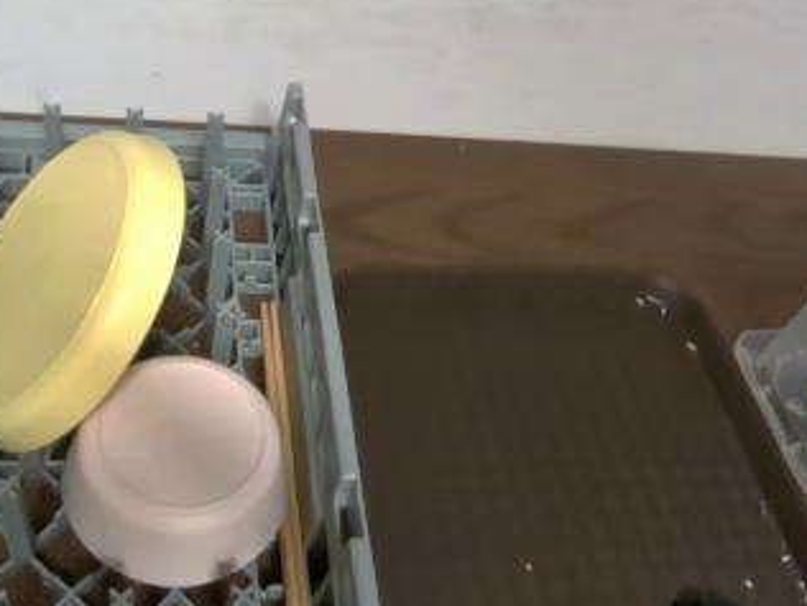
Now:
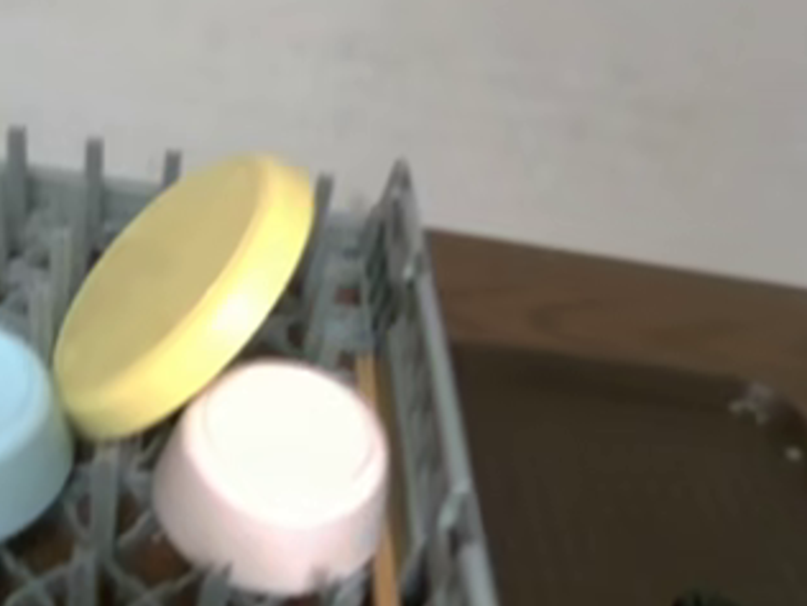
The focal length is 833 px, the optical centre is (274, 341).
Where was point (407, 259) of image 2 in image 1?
[301, 205]
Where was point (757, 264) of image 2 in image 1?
[670, 135]
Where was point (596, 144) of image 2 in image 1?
[501, 33]
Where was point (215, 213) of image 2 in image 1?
[88, 213]
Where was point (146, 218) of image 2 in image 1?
[26, 198]
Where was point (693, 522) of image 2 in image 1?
[589, 433]
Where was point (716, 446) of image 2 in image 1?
[616, 347]
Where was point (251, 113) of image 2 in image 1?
[134, 33]
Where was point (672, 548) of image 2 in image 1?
[568, 463]
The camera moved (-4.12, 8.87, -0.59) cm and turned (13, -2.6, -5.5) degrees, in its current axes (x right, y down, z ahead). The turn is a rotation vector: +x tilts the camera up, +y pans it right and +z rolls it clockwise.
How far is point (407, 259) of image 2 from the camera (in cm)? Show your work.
In image 1: (301, 205)
Lens distortion: small
Corrected for the turn = (301, 205) rotated by (-13, 2.6, 5.5) degrees = (342, 400)
Parallax in y = 400 − 259 = 141 px
Pixels from centre = 400 − 341 = 59 px
Depth = (focal length × move down − pixels from centre × move ahead) / parallax = (833 × 8.87 − 59 × (-0.59)) / 141 = (7388.71 − (-34.81)) / 141 = 7423.52 / 141 = 52.6 cm
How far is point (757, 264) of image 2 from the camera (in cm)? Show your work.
In image 1: (670, 135)
Lens distortion: small
Corrected for the turn = (670, 135) rotated by (-13, 2.6, 5.5) degrees = (716, 366)
Parallax in y = 366 − 264 = 102 px
Pixels from centre = 366 − 341 = 25 px
Depth = (focal length × move down − pixels from centre × move ahead) / parallax = (833 × 8.87 − 25 × (-0.59)) / 102 = (7388.71 − (-14.75)) / 102 = 7403.46 / 102 = 72.6 cm
